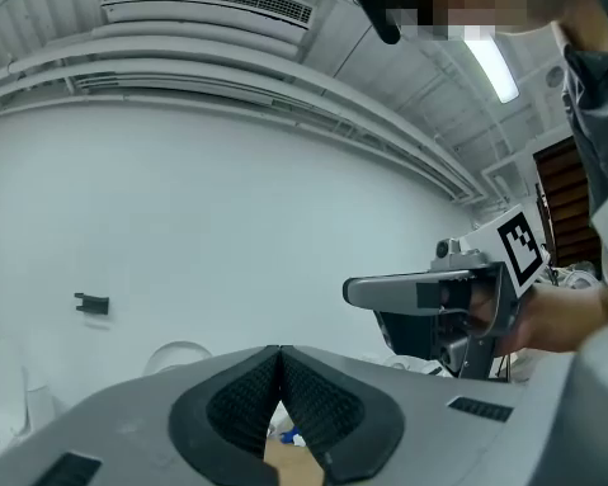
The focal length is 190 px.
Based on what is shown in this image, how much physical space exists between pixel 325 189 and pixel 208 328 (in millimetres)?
1201

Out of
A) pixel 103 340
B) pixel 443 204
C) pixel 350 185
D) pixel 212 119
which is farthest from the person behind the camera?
pixel 443 204

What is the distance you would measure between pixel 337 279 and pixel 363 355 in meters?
0.539

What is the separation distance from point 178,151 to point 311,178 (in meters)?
0.933

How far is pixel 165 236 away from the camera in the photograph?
0.878 metres

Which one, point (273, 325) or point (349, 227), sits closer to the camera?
point (273, 325)

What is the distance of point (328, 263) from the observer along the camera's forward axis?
126.7 cm

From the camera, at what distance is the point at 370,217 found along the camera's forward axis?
154.7 centimetres

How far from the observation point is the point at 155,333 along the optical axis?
2.439 feet

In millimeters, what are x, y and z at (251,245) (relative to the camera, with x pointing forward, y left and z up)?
(1081, 300, -14)

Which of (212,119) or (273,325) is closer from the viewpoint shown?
(273,325)

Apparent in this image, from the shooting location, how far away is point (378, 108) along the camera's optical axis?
3.964 ft

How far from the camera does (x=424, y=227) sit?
1.897 metres

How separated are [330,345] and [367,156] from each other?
64.92 inches

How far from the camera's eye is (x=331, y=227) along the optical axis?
4.441 ft

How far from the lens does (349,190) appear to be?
1.520m

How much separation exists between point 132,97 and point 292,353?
173.2cm

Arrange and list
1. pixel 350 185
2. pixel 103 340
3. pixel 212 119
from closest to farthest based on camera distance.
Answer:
pixel 103 340, pixel 212 119, pixel 350 185

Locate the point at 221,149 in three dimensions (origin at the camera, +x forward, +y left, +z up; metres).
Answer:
(1.136, 0.532, 0.637)

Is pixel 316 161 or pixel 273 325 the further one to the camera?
pixel 316 161

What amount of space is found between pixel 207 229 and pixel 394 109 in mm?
1888

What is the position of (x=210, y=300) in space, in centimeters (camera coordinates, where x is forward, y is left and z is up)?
(90.9, 49.2, -30.4)

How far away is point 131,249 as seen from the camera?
0.778 meters
